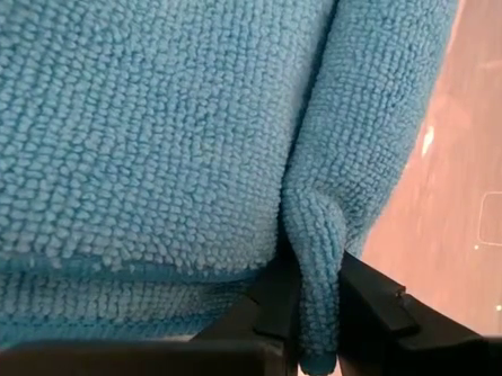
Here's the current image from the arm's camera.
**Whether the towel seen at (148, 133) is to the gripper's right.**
no

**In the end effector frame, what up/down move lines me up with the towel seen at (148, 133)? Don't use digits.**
up by four centimetres

